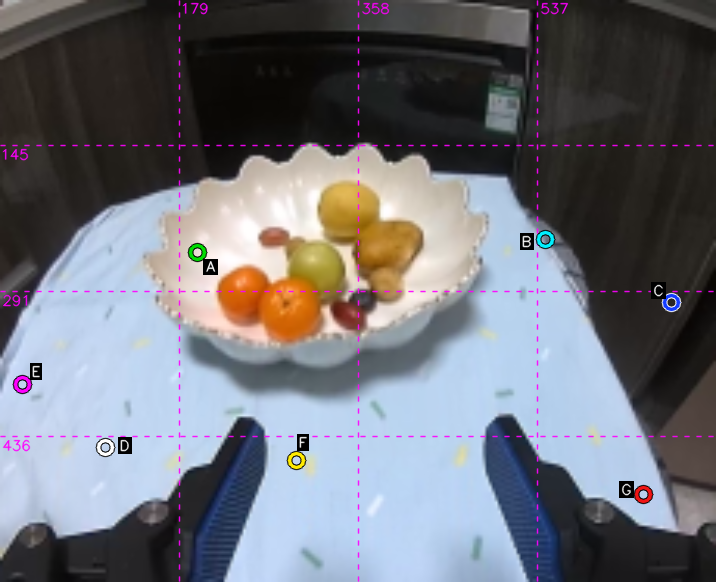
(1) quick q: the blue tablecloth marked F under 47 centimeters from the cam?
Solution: Yes
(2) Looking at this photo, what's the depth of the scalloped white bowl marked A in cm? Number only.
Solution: 39.1
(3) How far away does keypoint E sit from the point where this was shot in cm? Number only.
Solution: 31.0
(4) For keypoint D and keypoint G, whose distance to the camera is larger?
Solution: keypoint D
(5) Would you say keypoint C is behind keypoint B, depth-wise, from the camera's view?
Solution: Yes
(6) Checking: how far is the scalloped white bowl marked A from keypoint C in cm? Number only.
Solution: 65.8
